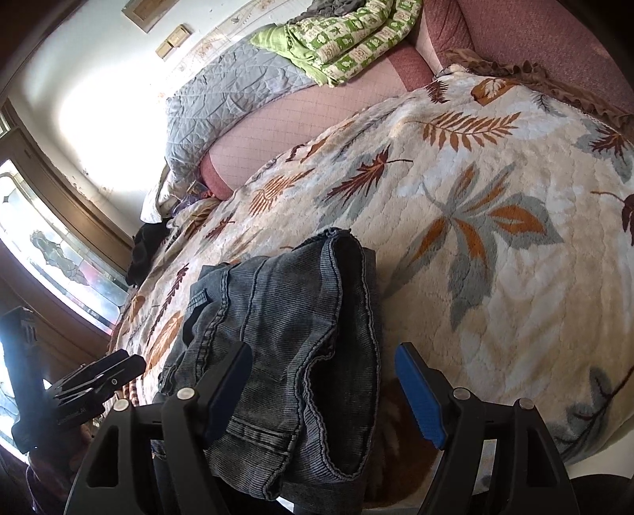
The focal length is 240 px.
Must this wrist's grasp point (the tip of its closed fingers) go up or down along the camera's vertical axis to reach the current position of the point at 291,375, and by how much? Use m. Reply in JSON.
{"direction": "down", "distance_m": 0.020}

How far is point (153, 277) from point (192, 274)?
0.298m

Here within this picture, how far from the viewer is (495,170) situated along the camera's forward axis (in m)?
0.175

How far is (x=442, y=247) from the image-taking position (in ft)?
0.547

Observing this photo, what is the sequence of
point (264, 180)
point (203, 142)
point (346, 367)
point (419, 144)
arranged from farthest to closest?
point (203, 142), point (264, 180), point (419, 144), point (346, 367)

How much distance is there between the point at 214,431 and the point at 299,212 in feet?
1.045

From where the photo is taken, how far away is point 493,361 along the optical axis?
106mm

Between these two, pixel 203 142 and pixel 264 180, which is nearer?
pixel 264 180

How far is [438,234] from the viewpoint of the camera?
0.175 meters

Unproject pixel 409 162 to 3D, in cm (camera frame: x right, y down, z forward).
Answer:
(10.9, -14.4, 26.1)

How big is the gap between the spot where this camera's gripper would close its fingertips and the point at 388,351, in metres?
0.048

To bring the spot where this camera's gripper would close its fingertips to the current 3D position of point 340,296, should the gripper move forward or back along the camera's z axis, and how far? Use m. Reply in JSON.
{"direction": "forward", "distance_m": 0.027}

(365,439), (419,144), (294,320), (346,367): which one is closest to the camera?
(365,439)

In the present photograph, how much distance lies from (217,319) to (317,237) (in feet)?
0.352

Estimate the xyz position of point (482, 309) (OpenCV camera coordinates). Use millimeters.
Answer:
(100, 19, 125)

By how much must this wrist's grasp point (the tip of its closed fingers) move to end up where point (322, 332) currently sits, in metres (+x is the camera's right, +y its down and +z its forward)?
(0.000, -0.003, 0.022)

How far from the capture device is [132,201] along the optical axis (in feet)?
3.449

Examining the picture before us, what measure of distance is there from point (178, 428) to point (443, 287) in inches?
6.44

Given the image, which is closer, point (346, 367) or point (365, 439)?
point (365, 439)

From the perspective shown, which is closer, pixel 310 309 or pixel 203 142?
pixel 310 309

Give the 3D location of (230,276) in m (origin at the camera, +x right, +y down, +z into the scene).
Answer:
(-0.079, -0.003, 0.202)

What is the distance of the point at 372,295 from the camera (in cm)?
16.1

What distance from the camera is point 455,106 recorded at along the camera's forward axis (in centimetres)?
28.4

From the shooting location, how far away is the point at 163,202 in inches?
30.17

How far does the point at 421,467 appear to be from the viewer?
0.099 m

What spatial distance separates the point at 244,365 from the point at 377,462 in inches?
3.97

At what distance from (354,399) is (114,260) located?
1549mm
